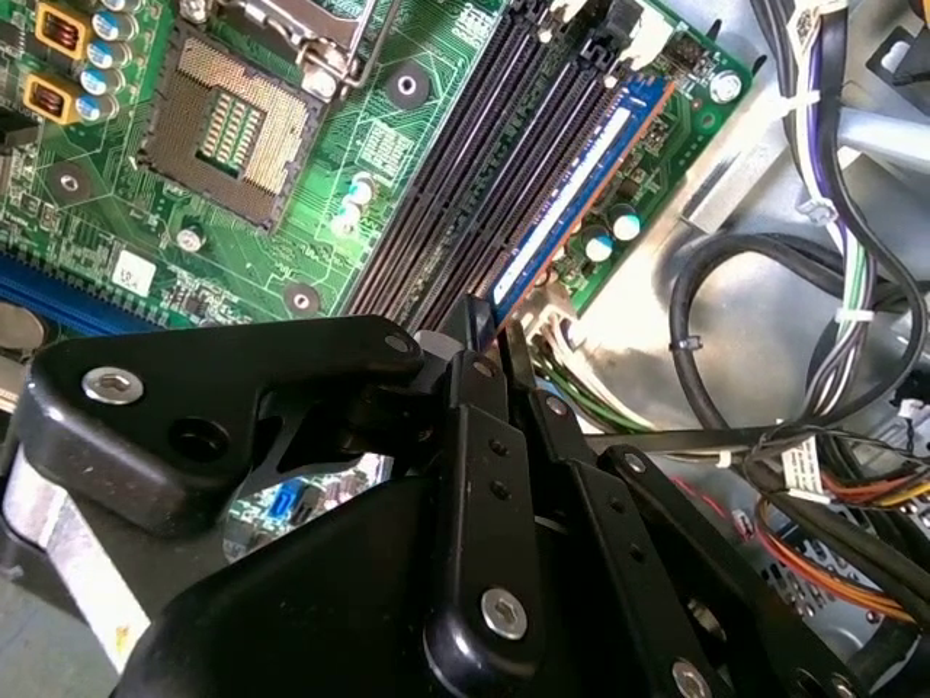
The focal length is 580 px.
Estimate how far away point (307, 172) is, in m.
0.169
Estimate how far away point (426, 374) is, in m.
0.117
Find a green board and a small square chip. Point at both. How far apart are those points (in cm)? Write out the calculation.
Green board: at (111, 243), depth ≈ 18.2 cm
Small square chip: at (230, 134), depth ≈ 16.4 cm
Difference across the image ≈ 5.3 cm
Depth difference = 18.2 − 16.4 = 1.8 cm
Total distance = √(difference across the image² + depth difference²) = √(5.3² + 1.8²) = 5.6 cm
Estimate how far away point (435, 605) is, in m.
0.063
